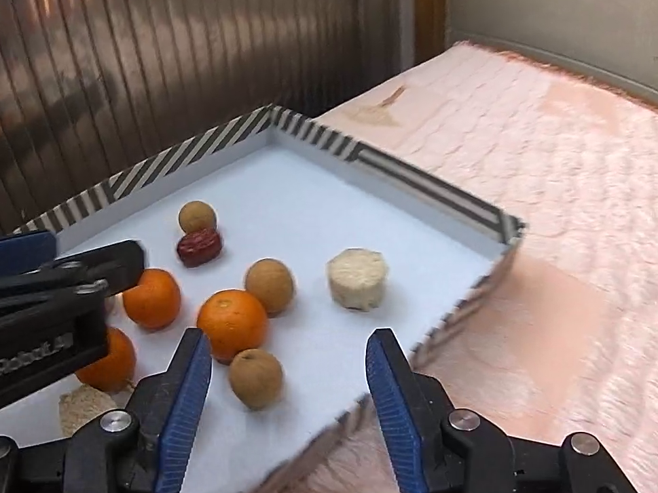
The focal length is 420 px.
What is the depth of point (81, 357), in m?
0.092
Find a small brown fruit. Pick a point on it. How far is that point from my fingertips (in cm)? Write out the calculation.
Where the fingertips would meet: at (283, 348), depth ≈ 12.9 cm
Small brown fruit: at (253, 369), depth ≈ 16.7 cm
Ahead = object depth − fingertip depth = 16.7 − 12.9 = 3.8 cm
Right of the fingertips ≈ -1.2 cm
Down from the fingertips ≈ 2.0 cm
Distance = √(ahead² + right² + down²) = √(3.8² + (-1.2)² + 2.0²) = 4.5 cm
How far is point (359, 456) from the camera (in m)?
0.154
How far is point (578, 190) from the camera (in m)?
0.269
